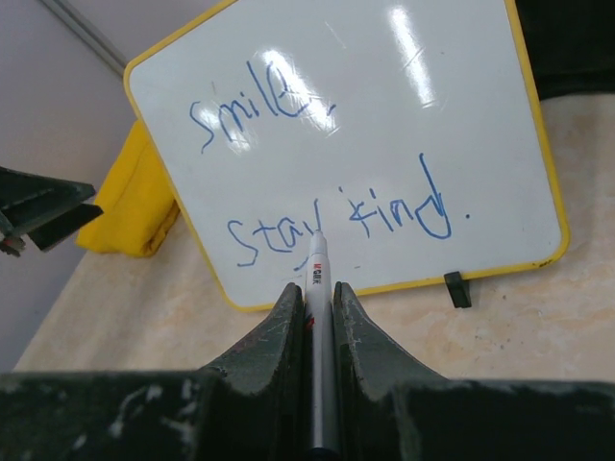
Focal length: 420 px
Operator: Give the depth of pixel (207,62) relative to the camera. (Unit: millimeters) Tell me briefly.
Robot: The depth is 371 mm.
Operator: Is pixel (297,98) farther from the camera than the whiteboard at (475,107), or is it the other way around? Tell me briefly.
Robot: Pixel (297,98) is further away.
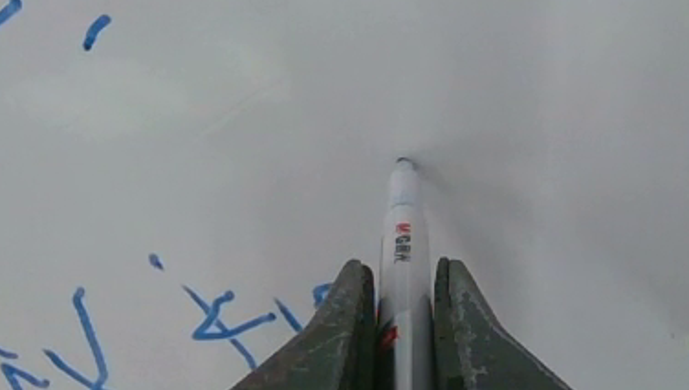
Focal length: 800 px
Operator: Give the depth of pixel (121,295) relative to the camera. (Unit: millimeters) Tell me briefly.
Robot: The depth is 239 mm.
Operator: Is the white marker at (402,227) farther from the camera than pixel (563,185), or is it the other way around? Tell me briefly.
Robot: Pixel (563,185) is further away.
